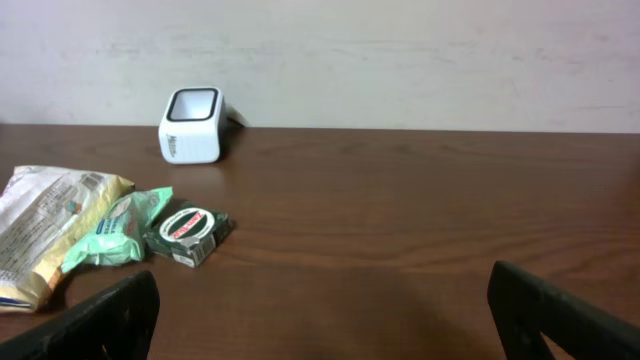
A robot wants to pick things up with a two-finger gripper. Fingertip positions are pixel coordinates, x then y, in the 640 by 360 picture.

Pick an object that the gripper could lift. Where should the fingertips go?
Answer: [[167, 267], [239, 224]]

